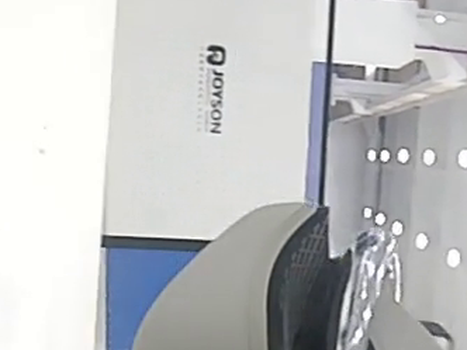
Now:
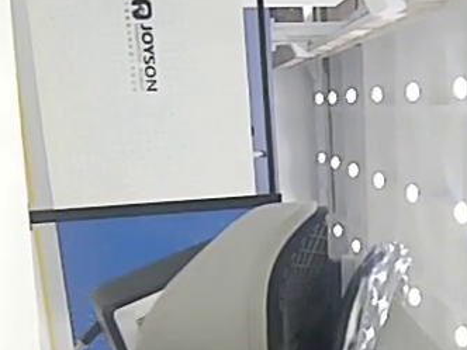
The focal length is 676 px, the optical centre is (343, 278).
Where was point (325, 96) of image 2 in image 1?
[378, 153]
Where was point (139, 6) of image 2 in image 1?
[214, 52]
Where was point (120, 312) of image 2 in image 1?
out of view
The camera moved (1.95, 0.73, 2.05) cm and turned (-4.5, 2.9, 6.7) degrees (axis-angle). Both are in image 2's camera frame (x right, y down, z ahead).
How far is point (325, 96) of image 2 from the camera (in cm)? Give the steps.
Match in image 1: (378, 153)
Lens distortion: small
Without the rotation = (378, 153) rotated by (4.5, -2.9, -6.7) degrees = (326, 96)
Disparity in x = 326 - 325 = 1 px, too small to triangulate
Depth ≈ 689.0 cm
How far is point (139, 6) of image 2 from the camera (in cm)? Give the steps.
Match in image 1: (214, 52)
Lens distortion: small
Without the rotation = (214, 52) rotated by (4.5, -2.9, -6.7) degrees = (144, 8)
Disparity in x = 144 - 139 = 5 px, too small to triangulate
Depth ≈ 290.0 cm
